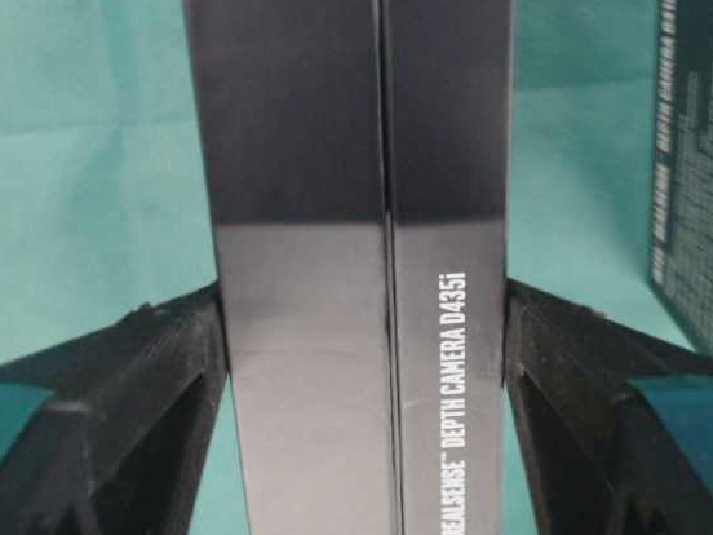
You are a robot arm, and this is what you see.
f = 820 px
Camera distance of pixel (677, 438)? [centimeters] around 9.0 centimeters
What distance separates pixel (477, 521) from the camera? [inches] around 6.3 inches
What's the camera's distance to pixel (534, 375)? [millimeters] around 136 millimeters
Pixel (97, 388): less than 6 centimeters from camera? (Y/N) N
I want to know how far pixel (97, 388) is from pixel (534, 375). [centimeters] around 7.0 centimeters
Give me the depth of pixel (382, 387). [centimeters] around 14.9 centimeters
